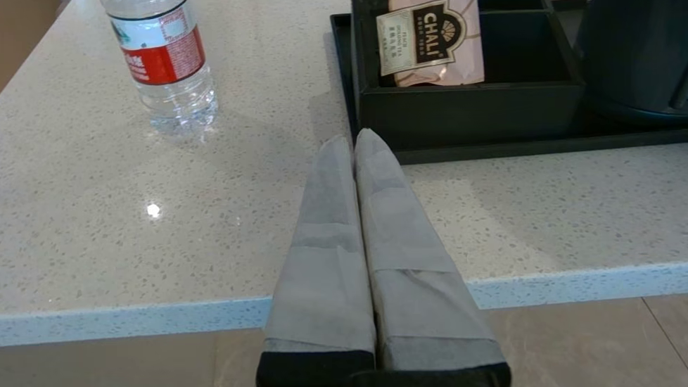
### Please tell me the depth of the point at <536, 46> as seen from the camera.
Measured from the camera, the point at <536, 46> is 39.4 cm away.

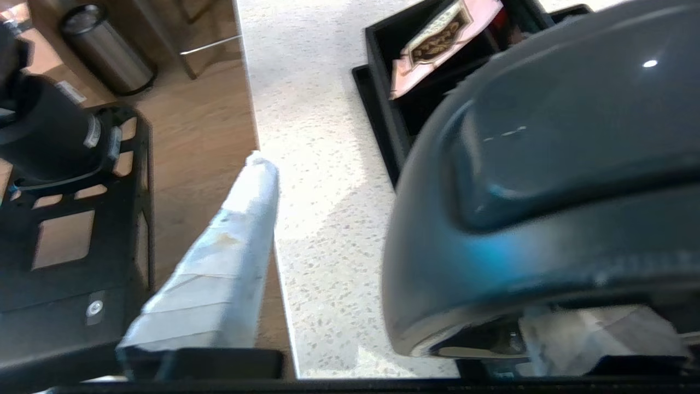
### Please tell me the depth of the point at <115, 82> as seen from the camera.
Measured from the camera, the point at <115, 82> is 134.7 cm away.

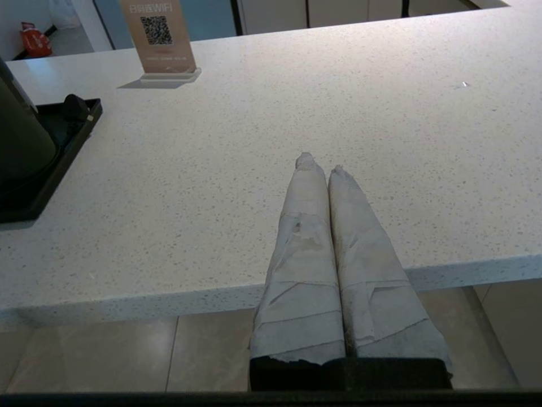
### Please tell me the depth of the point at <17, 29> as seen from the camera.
Measured from the camera, the point at <17, 29> is 321.1 cm away.

